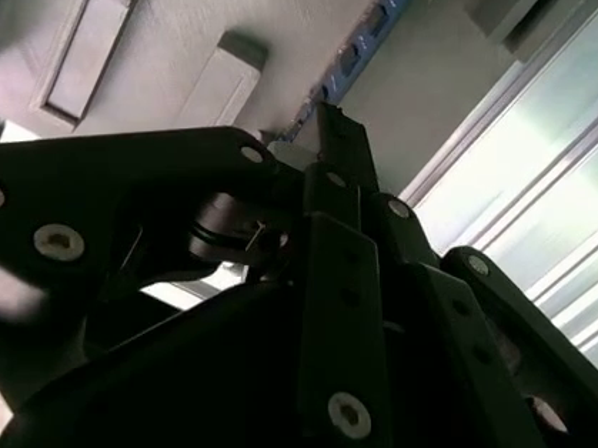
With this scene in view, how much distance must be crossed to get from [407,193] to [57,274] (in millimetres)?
178

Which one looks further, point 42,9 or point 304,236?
point 42,9

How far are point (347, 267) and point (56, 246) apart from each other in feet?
0.148

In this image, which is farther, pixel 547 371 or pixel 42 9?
pixel 42 9

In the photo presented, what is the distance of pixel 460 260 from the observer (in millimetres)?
124

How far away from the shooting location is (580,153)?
21.9 centimetres

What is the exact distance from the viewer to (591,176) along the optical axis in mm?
225

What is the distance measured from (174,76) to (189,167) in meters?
0.106

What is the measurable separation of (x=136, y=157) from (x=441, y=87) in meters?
0.132

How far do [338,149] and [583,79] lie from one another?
0.112 metres

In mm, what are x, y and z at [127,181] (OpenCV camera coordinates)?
(-28, -7, 93)

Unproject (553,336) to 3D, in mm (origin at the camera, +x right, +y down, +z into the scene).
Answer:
(49, 22, 112)

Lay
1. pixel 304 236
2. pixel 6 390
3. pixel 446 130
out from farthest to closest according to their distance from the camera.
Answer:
1. pixel 446 130
2. pixel 304 236
3. pixel 6 390

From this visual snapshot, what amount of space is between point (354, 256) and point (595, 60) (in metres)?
0.151

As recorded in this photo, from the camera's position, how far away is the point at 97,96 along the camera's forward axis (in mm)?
204

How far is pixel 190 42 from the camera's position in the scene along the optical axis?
0.191 meters

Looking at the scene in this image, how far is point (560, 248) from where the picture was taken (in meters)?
0.247

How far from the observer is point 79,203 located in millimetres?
84

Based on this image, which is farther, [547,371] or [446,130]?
[446,130]

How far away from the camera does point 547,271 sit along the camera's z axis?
255mm

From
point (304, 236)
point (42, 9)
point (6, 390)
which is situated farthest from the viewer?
point (42, 9)

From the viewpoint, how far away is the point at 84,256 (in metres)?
0.076

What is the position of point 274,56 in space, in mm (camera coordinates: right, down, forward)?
(-8, -58, 193)
